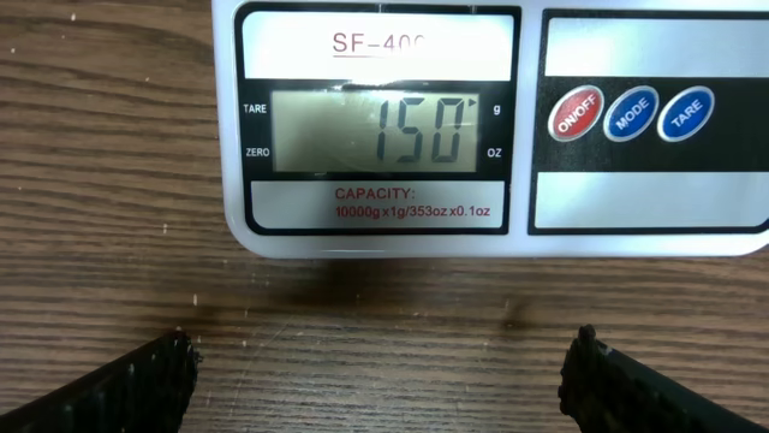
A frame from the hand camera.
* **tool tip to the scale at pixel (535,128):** 6.9 cm
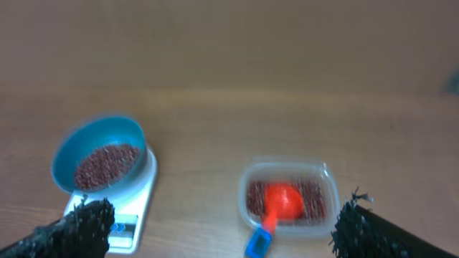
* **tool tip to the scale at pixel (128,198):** 40.9 cm
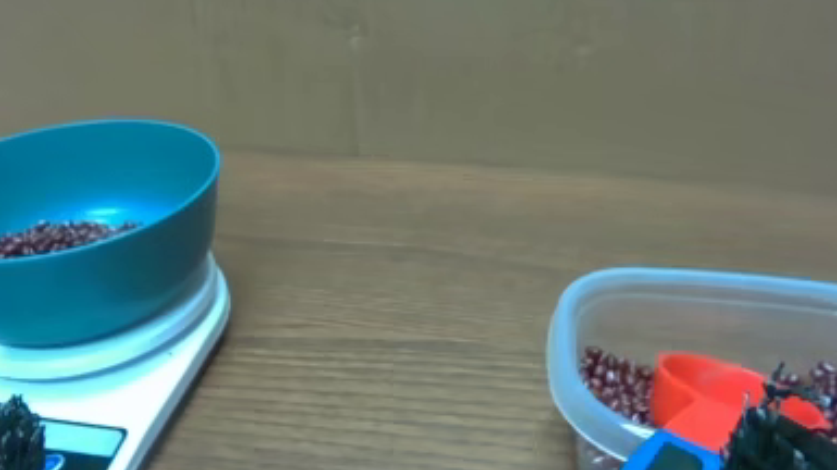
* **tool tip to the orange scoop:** 18.9 cm
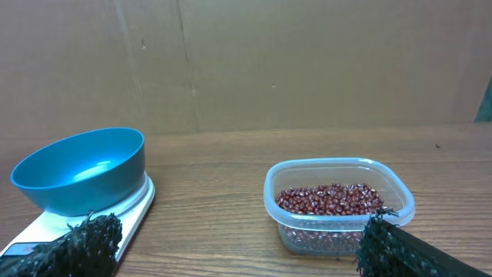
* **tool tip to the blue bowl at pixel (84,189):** 28.0 cm
